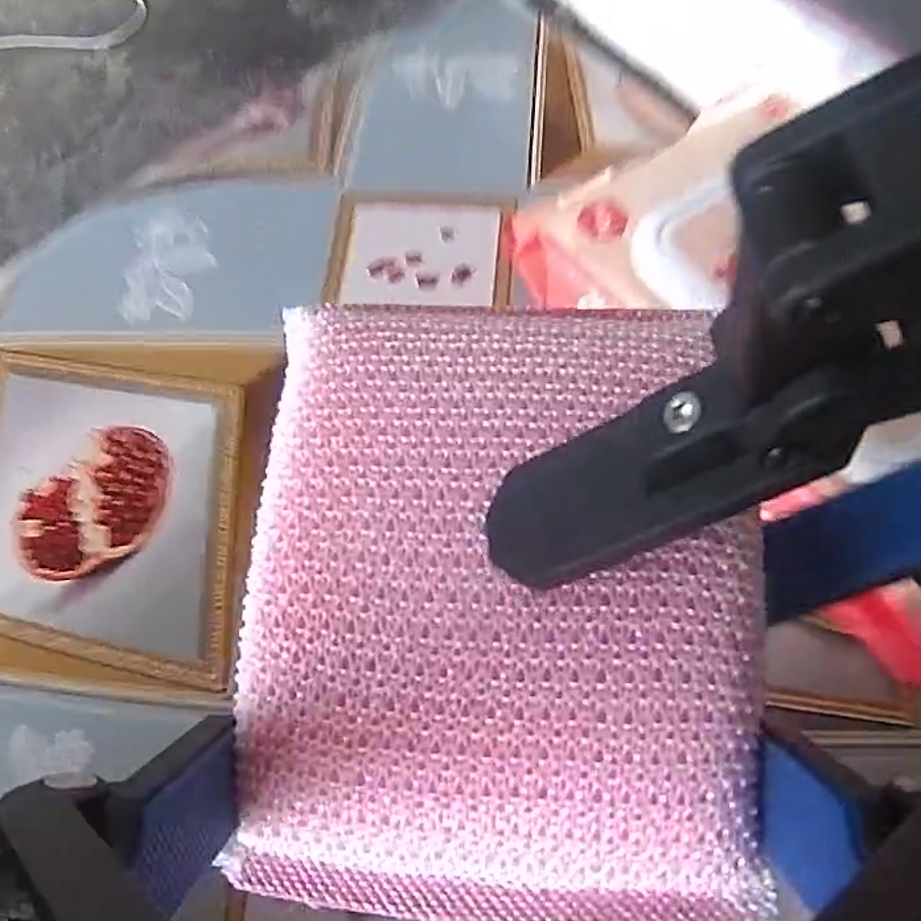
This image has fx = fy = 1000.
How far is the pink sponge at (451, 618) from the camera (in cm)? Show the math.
Real span ≈ 7.5 cm
Opposite edges: (243, 613), (762, 626)
Span in the image = √((762 − 243)² + (626 − 613)²) = 519 px
Distance from the camera = focal length × real span ÷ span in the image = 1000 × 7.5 ÷ 519 = 14.5 cm
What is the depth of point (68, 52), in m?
1.22
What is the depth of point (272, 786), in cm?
13.4
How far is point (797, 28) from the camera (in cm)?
30.6
